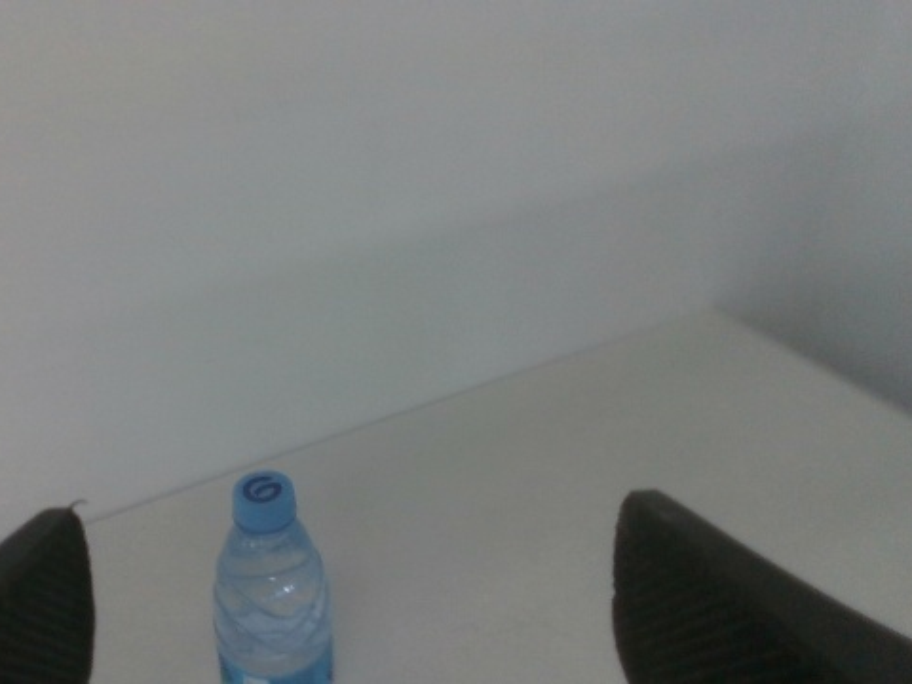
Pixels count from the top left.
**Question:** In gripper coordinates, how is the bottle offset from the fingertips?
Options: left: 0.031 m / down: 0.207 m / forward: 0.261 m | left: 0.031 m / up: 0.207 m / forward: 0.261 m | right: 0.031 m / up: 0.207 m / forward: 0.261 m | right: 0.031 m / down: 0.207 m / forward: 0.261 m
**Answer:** left: 0.031 m / down: 0.207 m / forward: 0.261 m

